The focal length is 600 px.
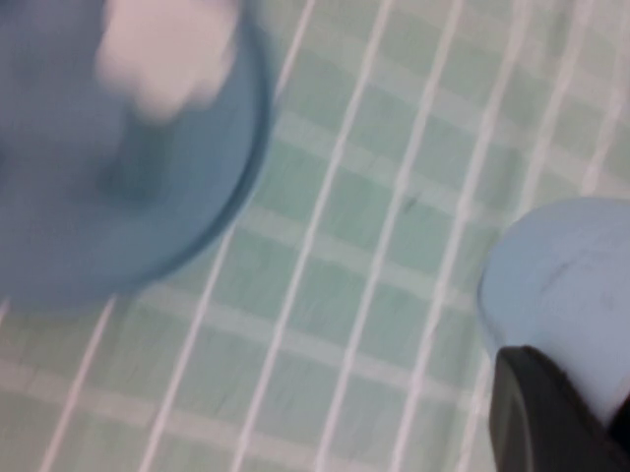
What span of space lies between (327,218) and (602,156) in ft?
0.616

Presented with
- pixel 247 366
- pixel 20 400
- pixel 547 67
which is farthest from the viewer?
pixel 547 67

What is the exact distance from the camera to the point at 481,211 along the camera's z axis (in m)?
0.339

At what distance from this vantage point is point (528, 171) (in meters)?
0.352

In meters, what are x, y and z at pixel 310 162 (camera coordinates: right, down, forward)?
(-0.004, -0.041, 0.307)

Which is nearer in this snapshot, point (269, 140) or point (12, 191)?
point (12, 191)

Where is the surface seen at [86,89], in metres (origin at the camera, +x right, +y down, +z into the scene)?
(-0.105, -0.069, 0.273)

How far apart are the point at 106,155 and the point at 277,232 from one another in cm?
8.6

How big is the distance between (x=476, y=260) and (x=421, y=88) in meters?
0.101

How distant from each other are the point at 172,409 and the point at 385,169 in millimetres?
161

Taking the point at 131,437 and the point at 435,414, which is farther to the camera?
the point at 435,414

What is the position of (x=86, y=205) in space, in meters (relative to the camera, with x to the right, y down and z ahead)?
(-0.102, -0.017, 0.266)

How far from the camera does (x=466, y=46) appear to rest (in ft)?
1.137

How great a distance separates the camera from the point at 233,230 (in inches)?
11.40

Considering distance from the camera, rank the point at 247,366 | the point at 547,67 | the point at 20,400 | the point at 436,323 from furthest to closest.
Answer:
the point at 547,67 → the point at 436,323 → the point at 247,366 → the point at 20,400

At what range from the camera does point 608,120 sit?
0.377m

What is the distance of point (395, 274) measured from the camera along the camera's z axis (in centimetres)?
31.6

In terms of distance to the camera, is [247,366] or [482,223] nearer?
[247,366]

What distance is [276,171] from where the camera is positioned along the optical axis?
11.82 inches

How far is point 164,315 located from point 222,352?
3.2 centimetres

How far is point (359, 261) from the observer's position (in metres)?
0.310

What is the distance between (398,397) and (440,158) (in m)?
0.132

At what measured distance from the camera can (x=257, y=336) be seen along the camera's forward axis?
0.942 feet
